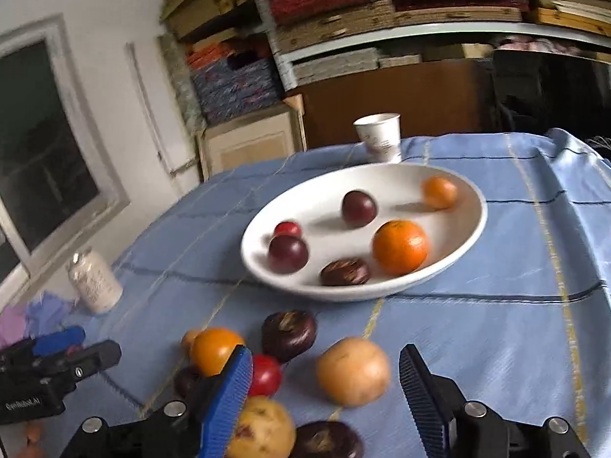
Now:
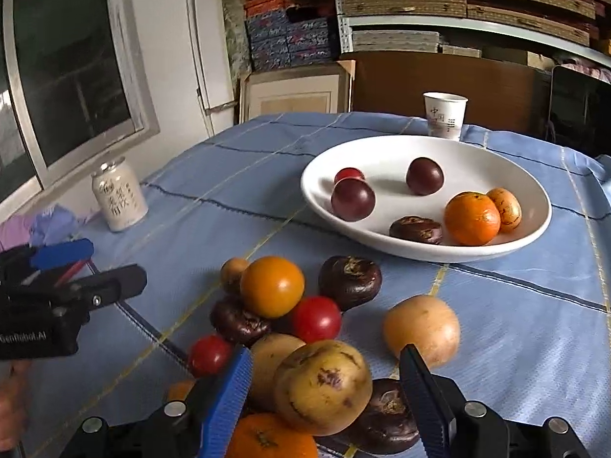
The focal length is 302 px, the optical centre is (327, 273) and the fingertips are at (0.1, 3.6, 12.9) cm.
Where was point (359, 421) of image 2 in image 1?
out of view
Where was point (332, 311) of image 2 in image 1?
[271, 367]
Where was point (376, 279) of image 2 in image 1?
[309, 328]
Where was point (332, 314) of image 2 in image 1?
[271, 369]
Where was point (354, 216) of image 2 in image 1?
[292, 268]
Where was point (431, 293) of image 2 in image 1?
[367, 329]
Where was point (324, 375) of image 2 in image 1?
[240, 429]
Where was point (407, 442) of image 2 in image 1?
out of view
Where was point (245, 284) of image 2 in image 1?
[193, 355]
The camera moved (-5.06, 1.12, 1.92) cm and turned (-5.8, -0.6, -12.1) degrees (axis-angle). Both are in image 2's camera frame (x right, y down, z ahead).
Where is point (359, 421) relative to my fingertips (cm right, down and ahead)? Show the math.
In image 1: out of view, so can't triangulate
Depth ~ 12.9 cm
Right of the camera ~ 1.5 cm
Down from the camera ~ 6.9 cm
From the fingertips = (right, down, depth) - fingertips = (1.5, 6.9, 12.9) - (0.1, 3.6, 12.9) = (1.4, 3.3, 0.0) cm
Between the fingers? no
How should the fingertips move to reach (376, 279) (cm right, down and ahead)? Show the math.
In image 1: (309, 328)
Lens distortion: small
With the camera's turn undone = (309, 328) rotated by (5.8, 0.6, 12.1) degrees = (305, 293)
Parallax in x = 305 - 376 = -71 px
Pixels from centre = 305 - 327 = -22 px
Depth = (focal length * move right - pixels from centre * move ahead) / parallax = (302 * (-5.06) - (-22) * 1.92) / (-71) = (-1528.12 - (-42.24)) / (-71) = -1485.88 / (-71) = 20.9 cm
Right of the camera = (x - centre x) * depth / focal length = (376 - 327) * 20.9 / 302 = 3.4 cm
Down from the camera = (y - centre y) * depth / focal length = (279 - 273) * 20.9 / 302 = 0.4 cm
From the fingertips = (right, down, depth) - fingertips = (3.4, 0.4, 20.9) - (0.1, 3.6, 12.9) = (3.3, -3.2, 8.0) cm
Between the fingers? no
